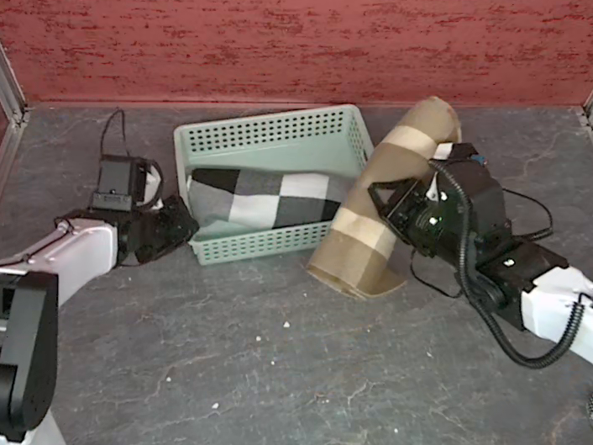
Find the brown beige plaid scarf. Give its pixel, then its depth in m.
(357, 255), 0.783 m
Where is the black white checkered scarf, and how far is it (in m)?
(223, 201), 1.010 m
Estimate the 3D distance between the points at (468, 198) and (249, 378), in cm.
45.2
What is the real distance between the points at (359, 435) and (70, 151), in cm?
72.4
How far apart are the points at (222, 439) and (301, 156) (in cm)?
52.3
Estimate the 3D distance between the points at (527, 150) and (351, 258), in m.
0.57
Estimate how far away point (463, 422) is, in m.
0.85
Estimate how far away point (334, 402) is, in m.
0.87
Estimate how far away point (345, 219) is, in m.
0.81
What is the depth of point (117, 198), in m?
0.77
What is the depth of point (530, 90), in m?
1.24
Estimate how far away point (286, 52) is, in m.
1.16
